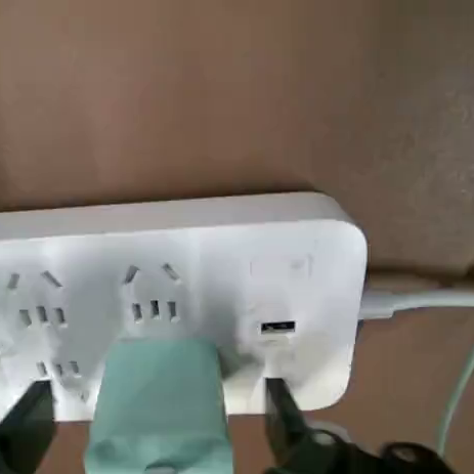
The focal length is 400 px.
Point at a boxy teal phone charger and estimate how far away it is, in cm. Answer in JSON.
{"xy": [157, 414], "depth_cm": 11.7}
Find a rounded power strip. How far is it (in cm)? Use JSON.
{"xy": [111, 296], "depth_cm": 13.9}
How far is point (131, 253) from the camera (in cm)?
13.2
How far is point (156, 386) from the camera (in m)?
0.126
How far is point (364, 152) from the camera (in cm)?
14.4
